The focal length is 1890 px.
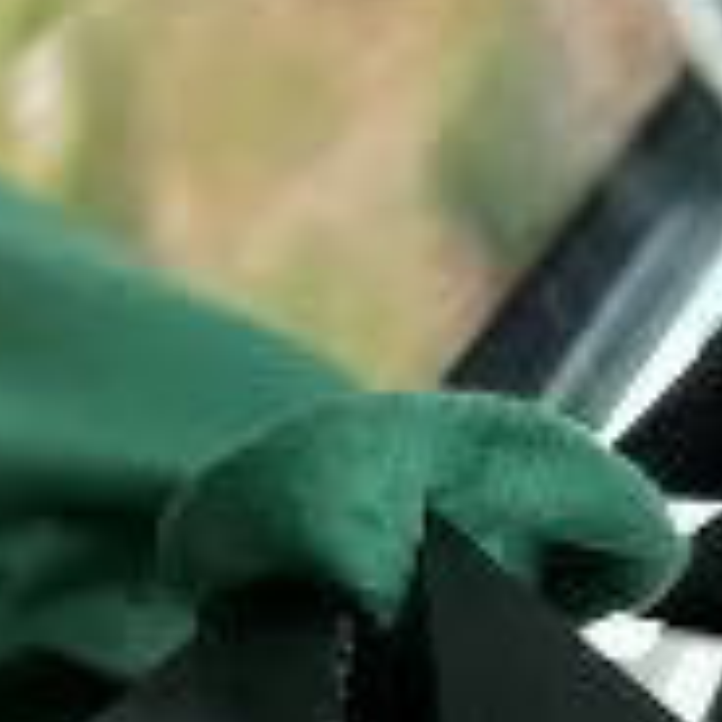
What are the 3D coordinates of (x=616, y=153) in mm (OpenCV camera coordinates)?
(110, -90, 811)

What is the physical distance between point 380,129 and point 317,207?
5.0 cm

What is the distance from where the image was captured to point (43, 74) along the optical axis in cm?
56.3

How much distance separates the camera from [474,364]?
2.337 ft

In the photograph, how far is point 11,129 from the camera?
21.64 inches

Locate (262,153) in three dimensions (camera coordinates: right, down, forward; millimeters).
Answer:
(-33, -70, 636)

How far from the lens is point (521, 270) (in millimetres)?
745

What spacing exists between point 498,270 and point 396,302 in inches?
2.65

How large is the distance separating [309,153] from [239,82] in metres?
0.04

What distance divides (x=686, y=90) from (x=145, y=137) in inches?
13.88

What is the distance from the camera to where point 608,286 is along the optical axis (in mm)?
792

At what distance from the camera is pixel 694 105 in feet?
2.85

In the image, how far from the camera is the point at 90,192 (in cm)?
57.2

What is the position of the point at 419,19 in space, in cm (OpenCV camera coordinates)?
(2.2, -13.0, 71.4)

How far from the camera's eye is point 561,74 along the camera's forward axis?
0.79 meters

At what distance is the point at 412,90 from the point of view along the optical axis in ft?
2.31
